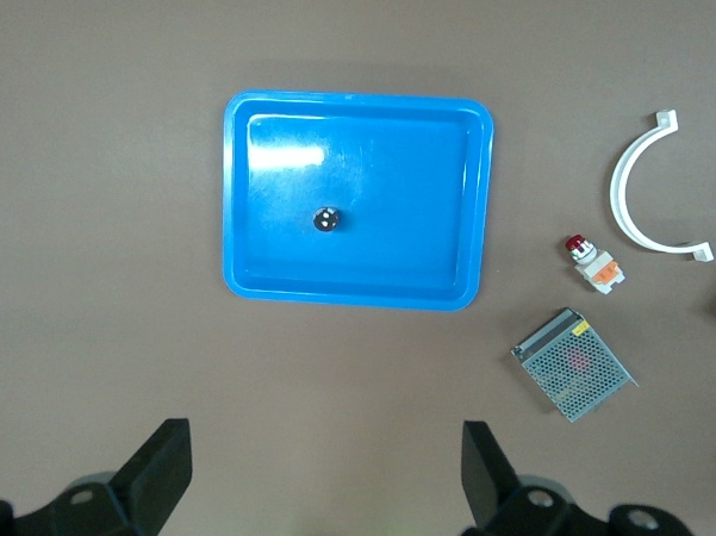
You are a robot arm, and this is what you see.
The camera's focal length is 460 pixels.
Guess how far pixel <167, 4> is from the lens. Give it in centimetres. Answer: Depth: 57.9 cm.
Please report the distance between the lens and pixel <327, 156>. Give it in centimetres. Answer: Pixel <327, 156> sits about 60.3 cm away.
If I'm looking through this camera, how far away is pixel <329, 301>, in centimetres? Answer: That's 60.9 cm.
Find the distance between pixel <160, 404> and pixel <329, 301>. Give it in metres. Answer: About 0.302 m, straight-line.
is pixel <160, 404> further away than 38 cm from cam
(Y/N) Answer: Y
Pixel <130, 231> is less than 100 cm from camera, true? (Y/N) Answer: Y
